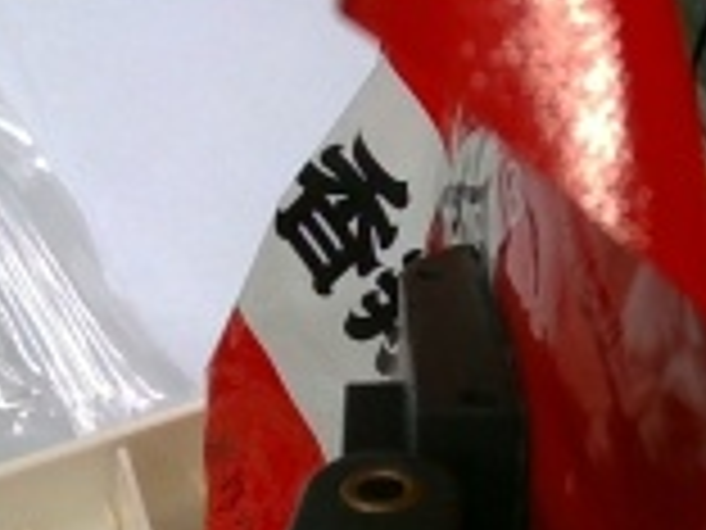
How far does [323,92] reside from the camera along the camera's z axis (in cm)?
38.8

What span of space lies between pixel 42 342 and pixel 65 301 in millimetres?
16

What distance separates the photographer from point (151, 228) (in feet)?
1.115

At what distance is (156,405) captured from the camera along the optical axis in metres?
0.305

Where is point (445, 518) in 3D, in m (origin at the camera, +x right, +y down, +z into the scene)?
(0.007, 0.018, 0.068)

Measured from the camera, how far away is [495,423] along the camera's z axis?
0.076m

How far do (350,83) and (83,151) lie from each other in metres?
0.108

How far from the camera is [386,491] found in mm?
74

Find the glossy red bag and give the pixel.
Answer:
[531, 97]

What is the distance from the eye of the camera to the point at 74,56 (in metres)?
0.374

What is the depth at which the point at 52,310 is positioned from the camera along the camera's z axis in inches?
12.38

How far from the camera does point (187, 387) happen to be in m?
0.311

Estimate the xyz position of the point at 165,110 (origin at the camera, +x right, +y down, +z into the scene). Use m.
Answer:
(-0.069, -0.057, 0.368)

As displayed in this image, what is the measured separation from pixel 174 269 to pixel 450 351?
258mm
